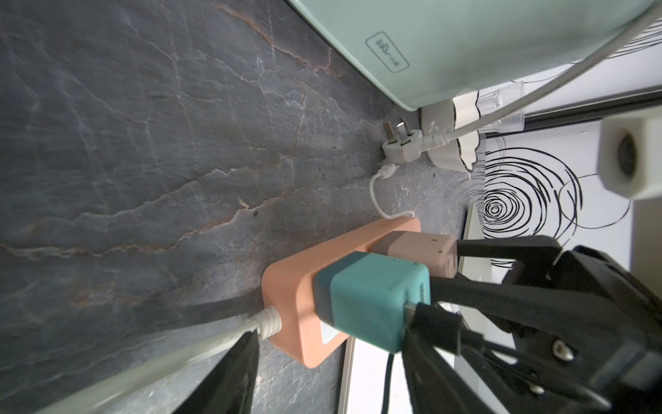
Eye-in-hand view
| camera-to-peach power strip at pixel (307, 339) distance | 11.5 centimetres. |
| the peach power strip at pixel (307, 339) offset from gripper (L/R) | 1.1 centimetres to the left. |
| depth of the teal charger at pixel (364, 288) | 9.9 centimetres. |
